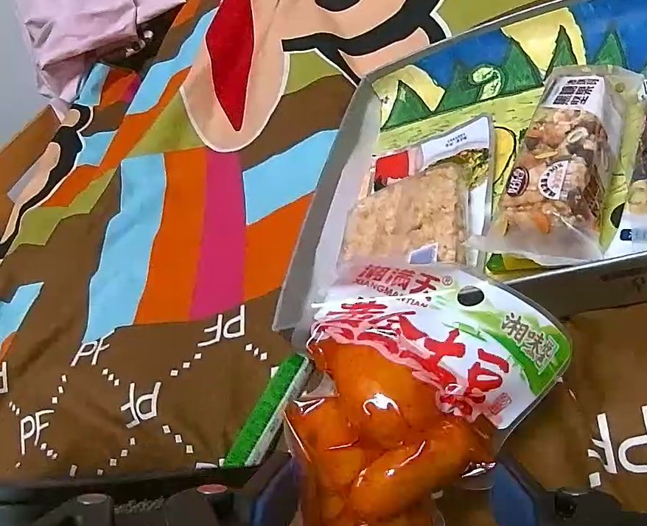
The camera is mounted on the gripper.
Q1. Which is more close to camera, the spot at pixel (478, 507) or the spot at pixel (244, 148)?
A1. the spot at pixel (478, 507)

Q2. I want to know how far the spot at pixel (575, 127) is from the camera.
A2. 23.9 cm

Q3. depth of the spot at pixel (214, 46)
A3. 52.5 cm

